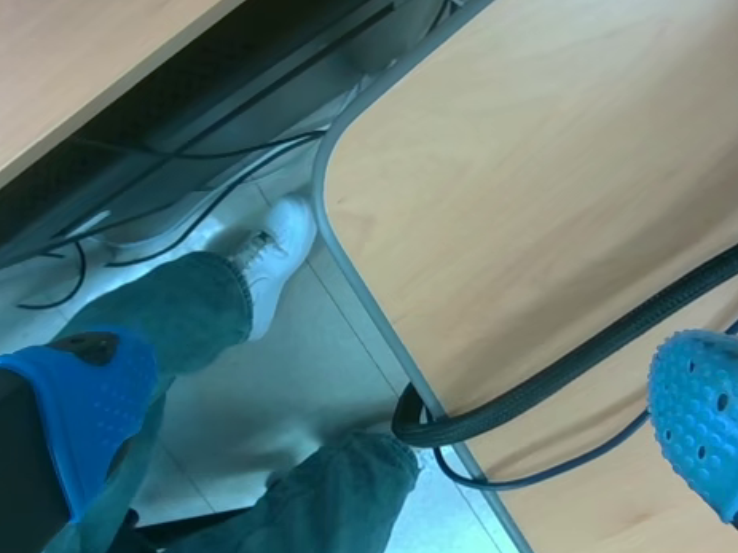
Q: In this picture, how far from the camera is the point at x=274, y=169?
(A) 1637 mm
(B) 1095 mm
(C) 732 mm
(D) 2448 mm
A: B
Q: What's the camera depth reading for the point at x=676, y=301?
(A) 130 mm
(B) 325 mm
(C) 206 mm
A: B
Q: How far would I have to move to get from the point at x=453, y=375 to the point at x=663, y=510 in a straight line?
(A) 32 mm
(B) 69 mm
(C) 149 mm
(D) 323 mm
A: C
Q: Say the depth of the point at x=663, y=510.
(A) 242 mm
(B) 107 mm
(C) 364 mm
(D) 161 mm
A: C
